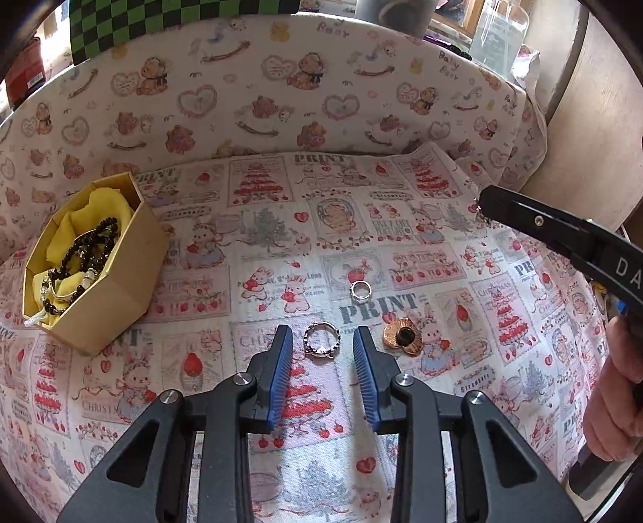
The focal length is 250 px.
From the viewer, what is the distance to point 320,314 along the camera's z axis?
143 mm

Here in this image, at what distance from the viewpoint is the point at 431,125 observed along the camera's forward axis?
23.5 cm

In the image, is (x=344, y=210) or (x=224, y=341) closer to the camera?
(x=224, y=341)

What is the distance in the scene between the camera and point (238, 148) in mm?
215

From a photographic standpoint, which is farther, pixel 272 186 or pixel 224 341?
pixel 272 186

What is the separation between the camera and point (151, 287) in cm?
12.2

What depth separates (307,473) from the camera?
0.092m

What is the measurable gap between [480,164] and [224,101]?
35.5cm

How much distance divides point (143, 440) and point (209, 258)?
0.124 meters

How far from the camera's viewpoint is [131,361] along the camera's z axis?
0.337ft

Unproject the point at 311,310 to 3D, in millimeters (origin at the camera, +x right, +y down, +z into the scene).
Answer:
(-5, 24, 144)

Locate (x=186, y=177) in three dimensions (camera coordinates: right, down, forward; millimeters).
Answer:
(-125, -86, 196)

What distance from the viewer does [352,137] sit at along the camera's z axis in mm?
237

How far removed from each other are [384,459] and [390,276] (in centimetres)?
11.6

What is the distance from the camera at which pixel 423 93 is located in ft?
0.647

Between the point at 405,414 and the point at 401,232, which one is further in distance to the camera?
the point at 401,232

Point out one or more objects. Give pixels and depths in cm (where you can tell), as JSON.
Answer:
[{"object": "plain silver ring", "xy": [361, 290]}, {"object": "jeweled ring", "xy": [322, 340]}, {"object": "six-sided cardboard box", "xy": [121, 282], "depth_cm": 9.3}, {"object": "copper flower brooch", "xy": [404, 336], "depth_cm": 13.5}, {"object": "worktop", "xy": [402, 250], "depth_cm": 17.8}]

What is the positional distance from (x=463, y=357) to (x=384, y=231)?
0.109 metres
